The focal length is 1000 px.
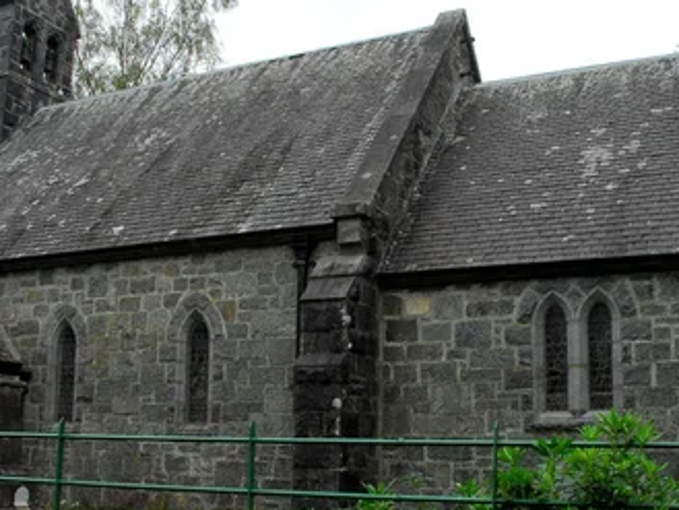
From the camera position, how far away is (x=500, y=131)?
18173 millimetres

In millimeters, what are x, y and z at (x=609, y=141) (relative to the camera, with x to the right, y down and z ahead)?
(4433, -1857, 16529)

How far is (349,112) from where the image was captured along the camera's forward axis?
18.9 m

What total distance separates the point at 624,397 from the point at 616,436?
19.0ft

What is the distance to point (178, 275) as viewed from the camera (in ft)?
55.6

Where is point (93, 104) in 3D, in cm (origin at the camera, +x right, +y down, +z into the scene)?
(-599, -367, 2463)

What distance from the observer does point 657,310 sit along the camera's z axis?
13.4m

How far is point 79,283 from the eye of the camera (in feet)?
59.3

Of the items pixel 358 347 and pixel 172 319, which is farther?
pixel 172 319

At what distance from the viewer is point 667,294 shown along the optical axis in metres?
13.4

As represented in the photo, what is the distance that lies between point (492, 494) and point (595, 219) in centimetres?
729

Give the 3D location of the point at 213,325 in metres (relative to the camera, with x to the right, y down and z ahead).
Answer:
(-2.06, 1.15, 16.39)

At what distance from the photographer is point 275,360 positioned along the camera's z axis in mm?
15686

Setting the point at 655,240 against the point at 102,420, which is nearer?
the point at 655,240

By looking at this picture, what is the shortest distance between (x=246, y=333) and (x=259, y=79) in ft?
25.4

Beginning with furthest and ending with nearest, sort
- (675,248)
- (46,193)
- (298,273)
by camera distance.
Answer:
1. (46,193)
2. (298,273)
3. (675,248)

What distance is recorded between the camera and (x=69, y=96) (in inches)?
1077

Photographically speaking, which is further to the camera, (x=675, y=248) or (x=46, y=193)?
(x=46, y=193)

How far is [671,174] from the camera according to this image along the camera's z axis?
15.0 meters

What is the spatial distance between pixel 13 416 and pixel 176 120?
7725 millimetres

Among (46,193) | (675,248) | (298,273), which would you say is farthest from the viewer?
(46,193)

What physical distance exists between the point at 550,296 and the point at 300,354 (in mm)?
3618

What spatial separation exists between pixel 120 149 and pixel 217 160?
3364 millimetres
